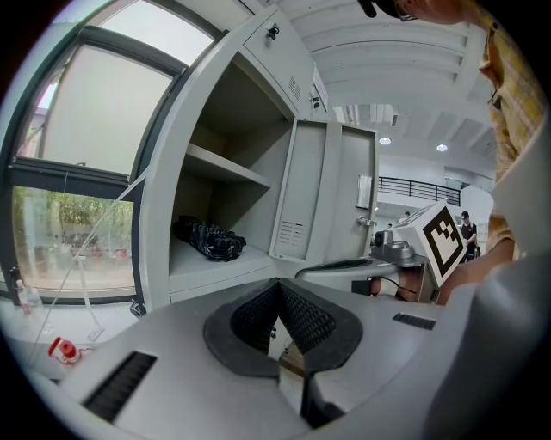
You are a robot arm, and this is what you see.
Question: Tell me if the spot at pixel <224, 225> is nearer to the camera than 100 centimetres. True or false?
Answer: true

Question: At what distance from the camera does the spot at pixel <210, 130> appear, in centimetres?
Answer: around 49.7 centimetres

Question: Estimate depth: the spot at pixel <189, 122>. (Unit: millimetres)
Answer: around 133 millimetres

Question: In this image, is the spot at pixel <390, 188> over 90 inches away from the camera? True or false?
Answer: true

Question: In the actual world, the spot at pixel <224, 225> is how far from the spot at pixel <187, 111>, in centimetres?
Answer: around 43.9 centimetres

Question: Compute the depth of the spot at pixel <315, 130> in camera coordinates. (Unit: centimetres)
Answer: around 33.8 centimetres

